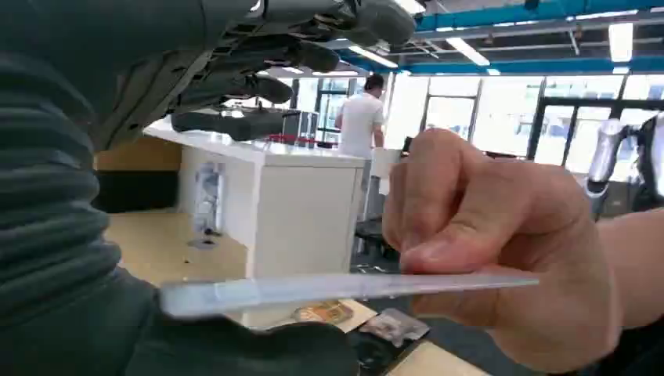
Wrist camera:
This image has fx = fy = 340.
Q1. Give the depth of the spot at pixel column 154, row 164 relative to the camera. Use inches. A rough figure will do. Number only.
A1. 36

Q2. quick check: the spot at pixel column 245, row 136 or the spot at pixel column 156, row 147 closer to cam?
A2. spot at pixel column 245, row 136

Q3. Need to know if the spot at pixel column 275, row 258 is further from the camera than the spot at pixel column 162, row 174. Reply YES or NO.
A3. NO

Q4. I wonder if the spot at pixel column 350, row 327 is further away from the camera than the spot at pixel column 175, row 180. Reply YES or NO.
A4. NO

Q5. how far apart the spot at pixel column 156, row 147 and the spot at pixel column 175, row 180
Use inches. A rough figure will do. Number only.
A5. 4

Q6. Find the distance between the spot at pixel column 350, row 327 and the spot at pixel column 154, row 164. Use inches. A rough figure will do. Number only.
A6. 28

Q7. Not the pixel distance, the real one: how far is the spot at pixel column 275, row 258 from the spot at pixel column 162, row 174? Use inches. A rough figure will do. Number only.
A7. 24

